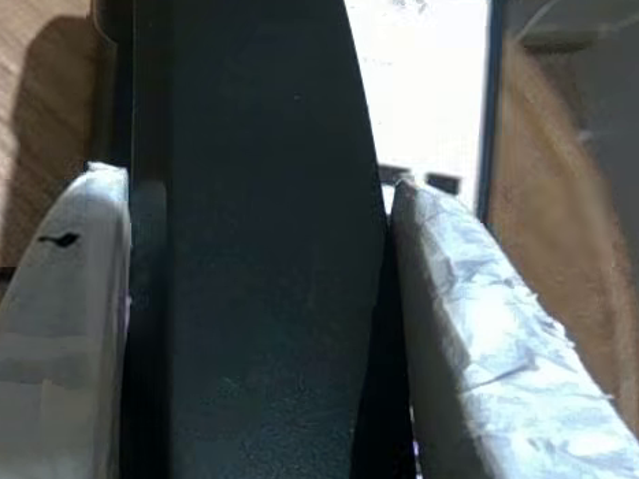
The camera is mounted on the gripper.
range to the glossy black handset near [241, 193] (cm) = 10.8
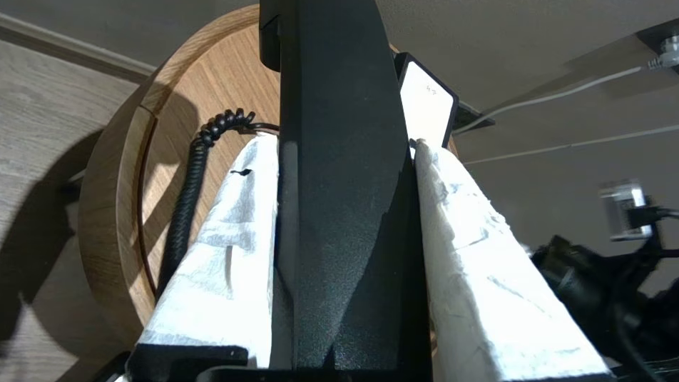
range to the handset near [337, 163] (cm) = 10.6
